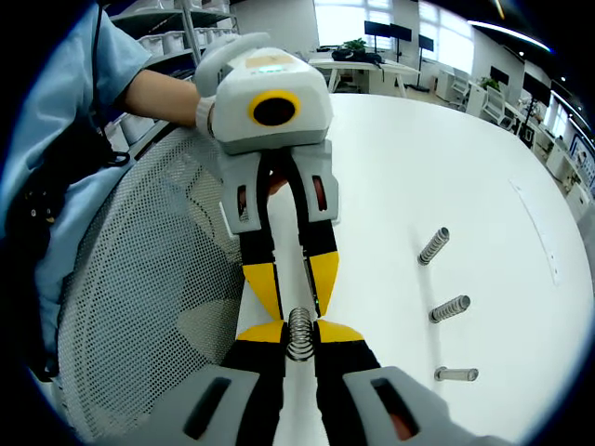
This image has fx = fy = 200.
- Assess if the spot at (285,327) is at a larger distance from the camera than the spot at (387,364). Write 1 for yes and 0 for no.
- 0
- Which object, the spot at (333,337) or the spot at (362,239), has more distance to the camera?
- The spot at (362,239).
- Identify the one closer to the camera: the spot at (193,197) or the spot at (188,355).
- The spot at (188,355).
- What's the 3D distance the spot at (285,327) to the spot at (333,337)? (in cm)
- 3.2 cm.
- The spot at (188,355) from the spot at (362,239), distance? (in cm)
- 25.5 cm.
